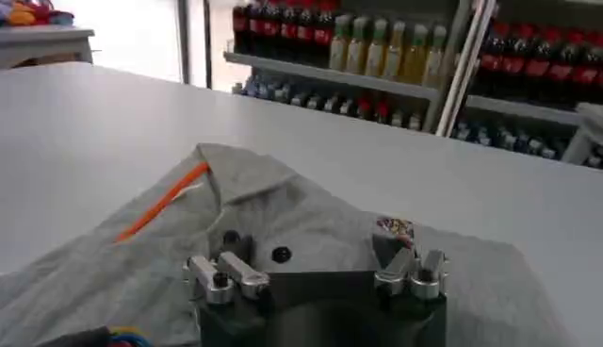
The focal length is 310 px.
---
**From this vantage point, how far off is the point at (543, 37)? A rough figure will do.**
It's 1.02 m away.

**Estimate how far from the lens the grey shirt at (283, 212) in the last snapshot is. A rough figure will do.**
Close to 0.26 m.

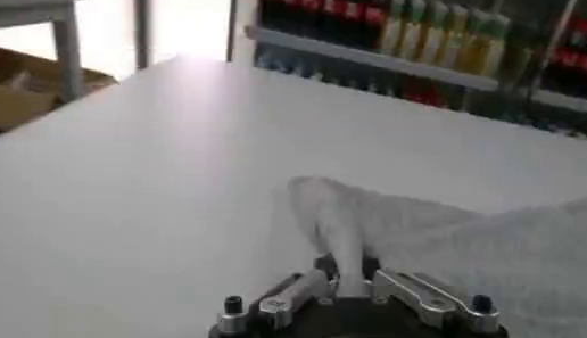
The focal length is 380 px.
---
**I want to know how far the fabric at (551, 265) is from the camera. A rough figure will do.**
Depth: 0.23 m.

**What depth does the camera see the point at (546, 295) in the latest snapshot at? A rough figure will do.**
Approximately 0.20 m.

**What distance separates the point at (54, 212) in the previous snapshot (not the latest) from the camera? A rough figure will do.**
About 0.24 m from the camera.

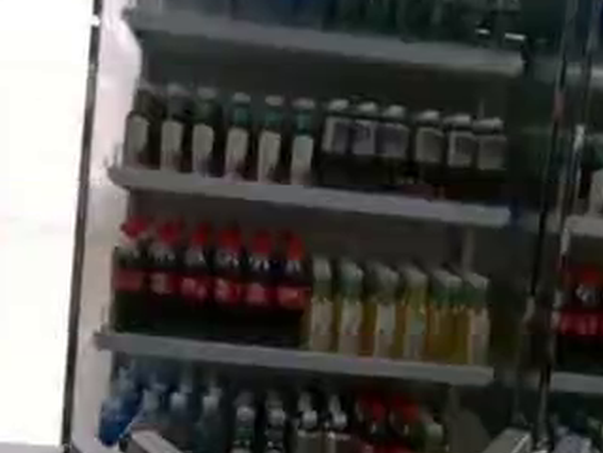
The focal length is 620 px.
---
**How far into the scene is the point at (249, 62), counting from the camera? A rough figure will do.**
It's about 1.60 m away.

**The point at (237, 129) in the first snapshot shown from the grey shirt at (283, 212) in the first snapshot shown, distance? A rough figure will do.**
Looks like 0.21 m.

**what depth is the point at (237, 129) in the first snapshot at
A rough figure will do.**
The point at (237, 129) in the first snapshot sits about 0.43 m away.

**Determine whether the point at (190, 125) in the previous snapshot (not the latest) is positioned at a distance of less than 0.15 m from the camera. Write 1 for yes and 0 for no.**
0

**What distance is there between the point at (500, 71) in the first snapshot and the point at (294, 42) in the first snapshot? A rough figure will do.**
I'd say 0.77 m.

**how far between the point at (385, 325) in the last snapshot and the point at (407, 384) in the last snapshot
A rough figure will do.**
Just about 0.24 m.

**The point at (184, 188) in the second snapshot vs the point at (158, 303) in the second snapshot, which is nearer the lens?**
Closer: the point at (158, 303) in the second snapshot

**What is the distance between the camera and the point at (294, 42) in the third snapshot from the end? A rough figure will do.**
1.26 m from the camera.

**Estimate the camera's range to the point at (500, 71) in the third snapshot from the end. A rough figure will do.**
Looks like 1.08 m.

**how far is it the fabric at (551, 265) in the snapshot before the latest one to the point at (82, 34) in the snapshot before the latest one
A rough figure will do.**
Looks like 2.37 m.

